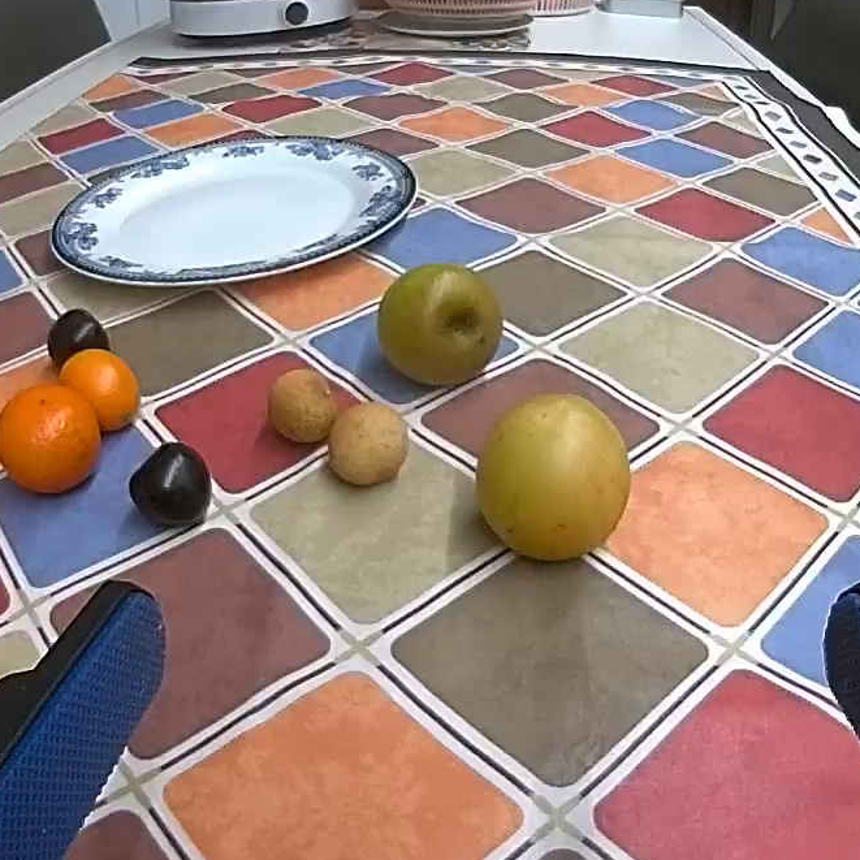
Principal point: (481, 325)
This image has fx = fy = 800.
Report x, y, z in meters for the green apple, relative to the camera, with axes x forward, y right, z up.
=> (0.297, -0.021, 0.010)
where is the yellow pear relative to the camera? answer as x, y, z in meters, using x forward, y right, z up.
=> (0.226, 0.016, -0.037)
